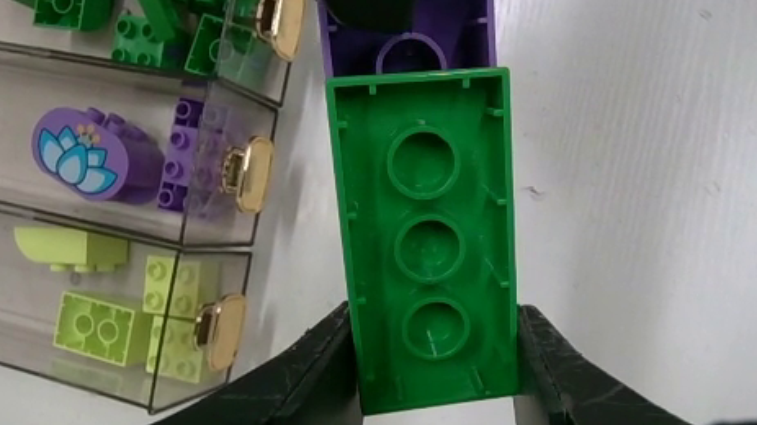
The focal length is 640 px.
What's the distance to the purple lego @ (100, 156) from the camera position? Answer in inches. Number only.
13.3
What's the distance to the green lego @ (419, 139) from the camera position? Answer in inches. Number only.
4.7
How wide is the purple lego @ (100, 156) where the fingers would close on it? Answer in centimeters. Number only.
4.8
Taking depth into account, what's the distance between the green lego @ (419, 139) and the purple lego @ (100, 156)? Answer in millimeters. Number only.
289
